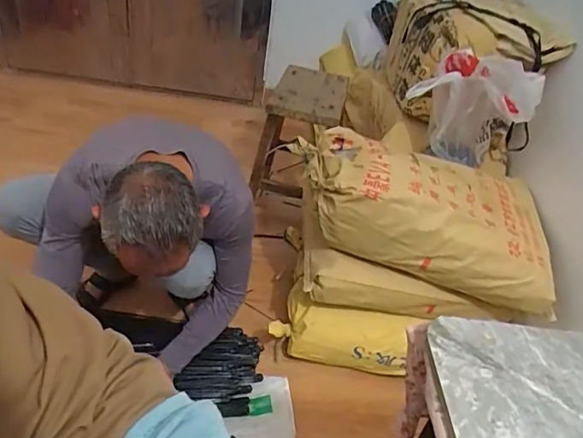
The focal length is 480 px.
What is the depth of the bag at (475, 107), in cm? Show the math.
Opposite edges: (430, 145), (522, 63)
Real size ≈ 33.4 cm
Size in pixels = √((522 − 430)² + (145 − 63)²) = 123 px
Depth = focal length × real size / size in pixels = 480 × 33.4 / 123 = 130.3 cm
